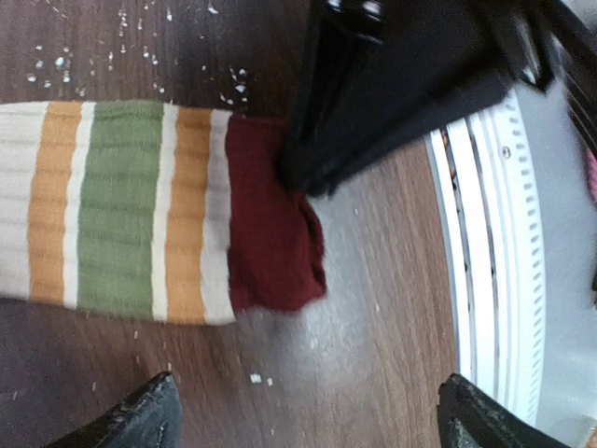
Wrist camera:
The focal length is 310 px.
[request] How far back from the lens is the spot at (104, 245), in millimetres? Tell me briefly.
[reply] It's 106 mm away.
[request] Give me the range from the camera to the spot at (500, 261). (Unit: millimetres) Tell me briefly.
[reply] The depth is 198 mm.
[request] camera to the spot at (38, 318) distance pls
(Unit: millimetres) Tell me briefly.
[reply] The camera is 93 mm from the spot at (38, 318).
[request] Relative to the camera, is the spot at (529, 26) farther off than the spot at (73, 268)? Write 1 for yes and 0 for no.
[reply] 0
